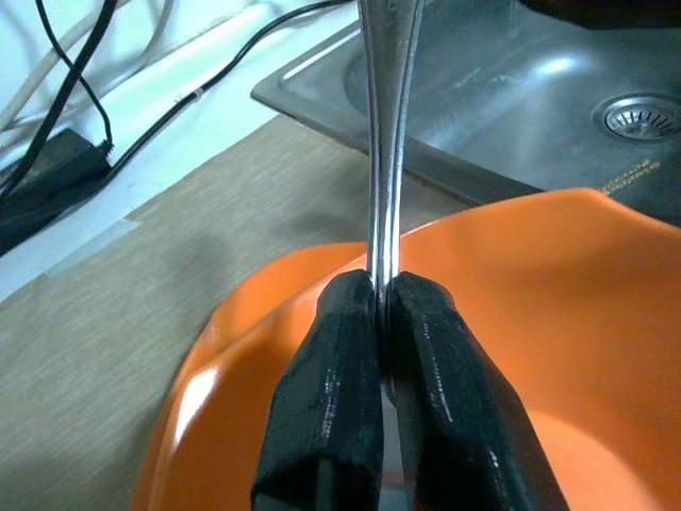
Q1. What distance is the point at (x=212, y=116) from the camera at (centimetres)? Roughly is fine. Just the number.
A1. 38

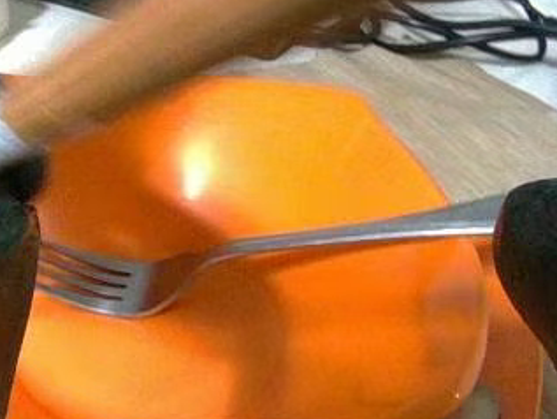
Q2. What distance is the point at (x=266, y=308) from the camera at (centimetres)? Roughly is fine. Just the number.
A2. 24

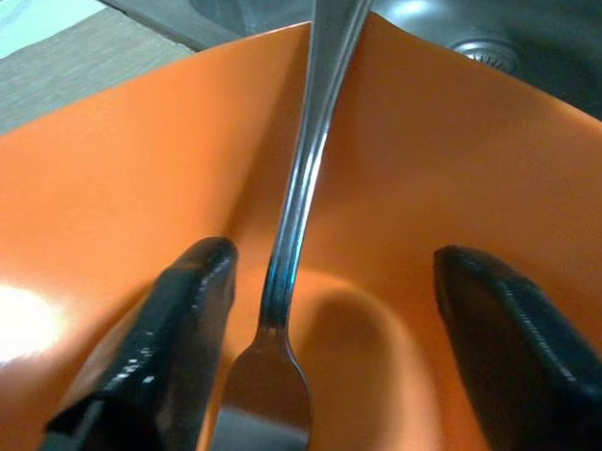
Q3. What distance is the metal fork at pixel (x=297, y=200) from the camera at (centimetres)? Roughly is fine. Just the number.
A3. 11

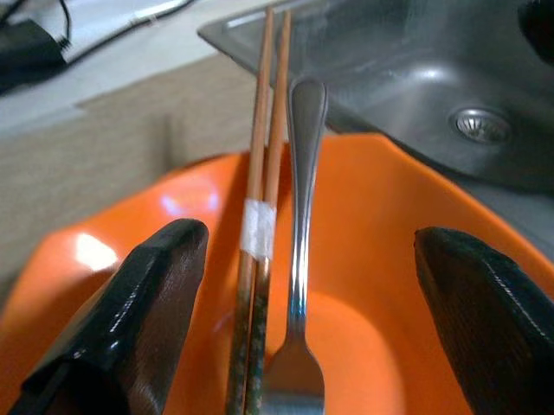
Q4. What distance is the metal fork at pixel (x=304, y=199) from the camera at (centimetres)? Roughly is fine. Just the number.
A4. 15

